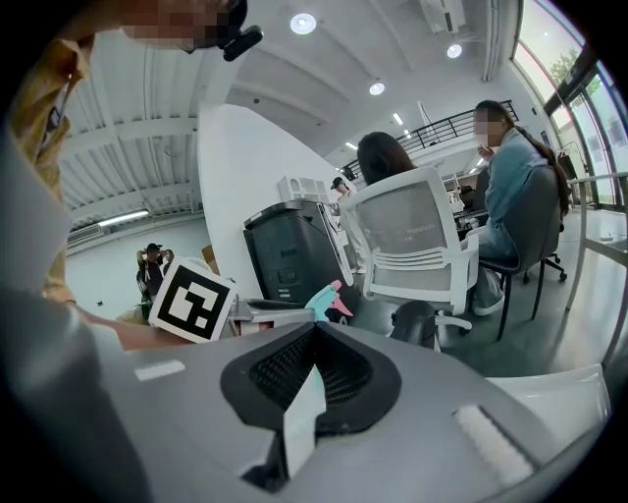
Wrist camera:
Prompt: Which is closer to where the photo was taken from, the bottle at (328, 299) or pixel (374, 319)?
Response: the bottle at (328, 299)

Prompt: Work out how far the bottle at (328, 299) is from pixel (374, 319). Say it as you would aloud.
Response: nine hundred ninety-six millimetres

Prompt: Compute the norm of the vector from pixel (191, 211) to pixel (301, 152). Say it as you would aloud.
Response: three thousand one hundred fifty-two millimetres

